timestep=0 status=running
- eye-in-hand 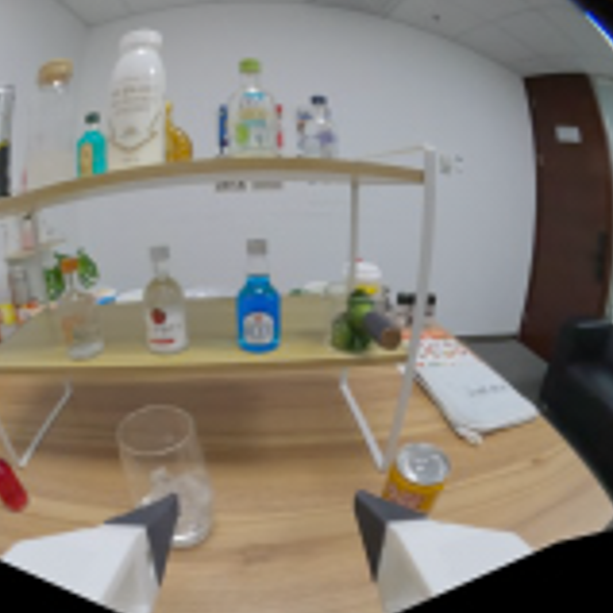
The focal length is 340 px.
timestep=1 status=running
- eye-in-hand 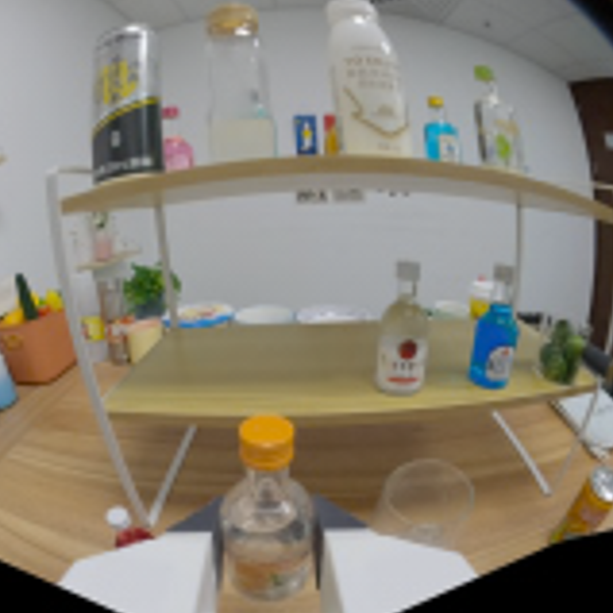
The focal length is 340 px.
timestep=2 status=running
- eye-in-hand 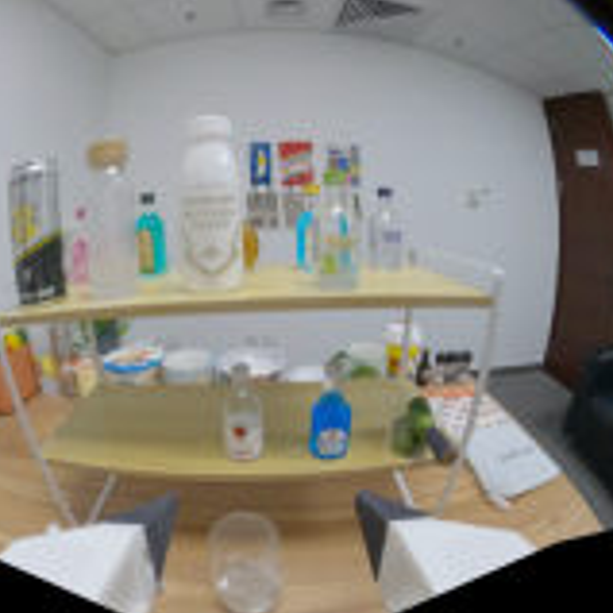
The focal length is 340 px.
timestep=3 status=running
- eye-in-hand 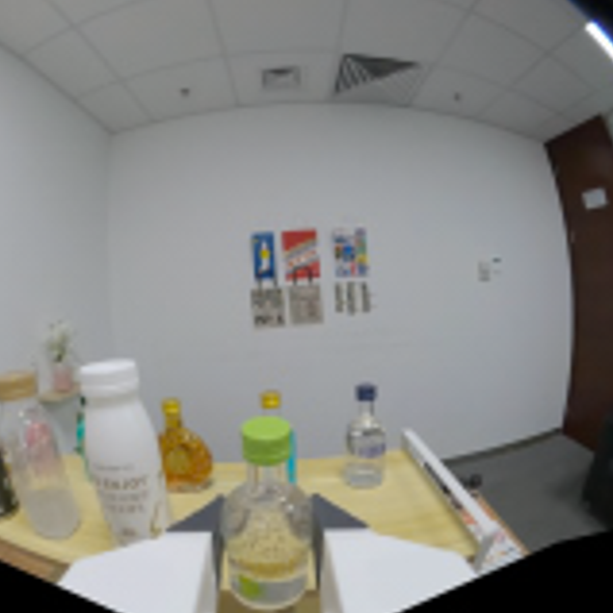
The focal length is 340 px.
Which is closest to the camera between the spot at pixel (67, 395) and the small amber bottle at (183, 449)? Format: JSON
{"result": "small amber bottle at (183, 449)"}
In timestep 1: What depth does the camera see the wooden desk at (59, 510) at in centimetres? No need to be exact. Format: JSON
{"result_cm": 26}
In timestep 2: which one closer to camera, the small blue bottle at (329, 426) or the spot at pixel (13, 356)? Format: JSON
{"result": "small blue bottle at (329, 426)"}
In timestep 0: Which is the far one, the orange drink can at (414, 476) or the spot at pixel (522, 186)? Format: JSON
{"result": "spot at pixel (522, 186)"}
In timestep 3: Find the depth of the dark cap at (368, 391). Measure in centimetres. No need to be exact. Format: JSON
{"result_cm": 29}
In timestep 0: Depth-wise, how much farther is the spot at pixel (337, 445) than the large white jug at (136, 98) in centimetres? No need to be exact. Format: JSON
{"result_cm": 20}
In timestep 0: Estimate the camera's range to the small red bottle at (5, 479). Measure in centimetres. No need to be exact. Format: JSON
{"result_cm": 21}
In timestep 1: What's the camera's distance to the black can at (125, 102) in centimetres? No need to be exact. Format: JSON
{"result_cm": 18}
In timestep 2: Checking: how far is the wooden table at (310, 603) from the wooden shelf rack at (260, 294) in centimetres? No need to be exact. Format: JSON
{"result_cm": 34}
